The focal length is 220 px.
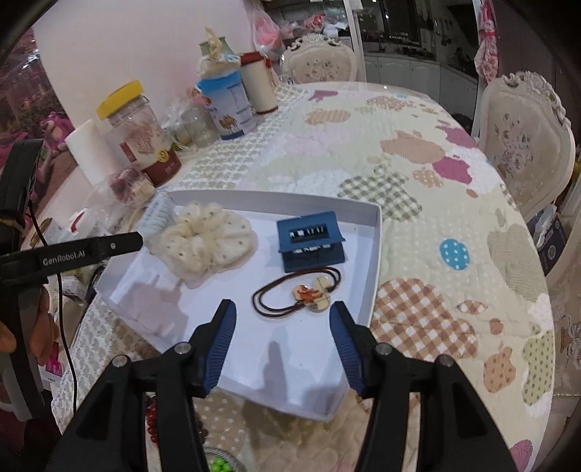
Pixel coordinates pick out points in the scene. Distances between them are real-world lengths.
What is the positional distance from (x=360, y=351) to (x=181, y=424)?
0.07m

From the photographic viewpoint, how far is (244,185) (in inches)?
13.57

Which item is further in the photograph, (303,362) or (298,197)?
(298,197)

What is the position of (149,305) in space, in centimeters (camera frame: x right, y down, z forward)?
(-16.6, 7.3, 24.1)

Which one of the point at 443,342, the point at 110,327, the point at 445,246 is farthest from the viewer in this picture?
the point at 110,327

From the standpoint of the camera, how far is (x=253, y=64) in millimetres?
422

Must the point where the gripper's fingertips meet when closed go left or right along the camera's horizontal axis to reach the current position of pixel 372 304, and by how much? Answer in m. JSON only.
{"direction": "right", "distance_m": 0.069}

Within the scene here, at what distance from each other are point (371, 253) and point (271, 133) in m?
0.37

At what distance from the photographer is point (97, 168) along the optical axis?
0.34m

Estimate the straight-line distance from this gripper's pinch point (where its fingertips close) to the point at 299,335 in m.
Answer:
0.07

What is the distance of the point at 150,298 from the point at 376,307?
0.26 meters

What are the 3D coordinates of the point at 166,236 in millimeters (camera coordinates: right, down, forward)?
(-137, -14, 243)

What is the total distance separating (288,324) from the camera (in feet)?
0.64

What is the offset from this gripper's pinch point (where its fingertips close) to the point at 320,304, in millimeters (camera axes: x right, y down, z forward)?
(35, 14, 63)

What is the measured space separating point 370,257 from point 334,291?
5.4 centimetres

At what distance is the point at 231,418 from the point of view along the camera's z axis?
151mm

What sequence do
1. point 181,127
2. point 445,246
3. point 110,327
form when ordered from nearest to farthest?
1. point 445,246
2. point 110,327
3. point 181,127

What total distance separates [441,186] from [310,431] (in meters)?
0.34

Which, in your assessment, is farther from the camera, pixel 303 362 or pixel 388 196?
pixel 388 196

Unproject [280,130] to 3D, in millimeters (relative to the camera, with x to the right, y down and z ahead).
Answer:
(2, -262, 447)

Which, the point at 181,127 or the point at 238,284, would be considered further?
the point at 181,127

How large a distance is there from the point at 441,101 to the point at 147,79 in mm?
3280

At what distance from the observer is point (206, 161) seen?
0.45 meters

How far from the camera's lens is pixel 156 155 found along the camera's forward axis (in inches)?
15.87

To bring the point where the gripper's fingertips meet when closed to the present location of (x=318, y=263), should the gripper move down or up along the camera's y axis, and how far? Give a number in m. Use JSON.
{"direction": "up", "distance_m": 0.022}

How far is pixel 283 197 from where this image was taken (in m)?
0.26

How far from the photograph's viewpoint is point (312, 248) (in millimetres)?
217
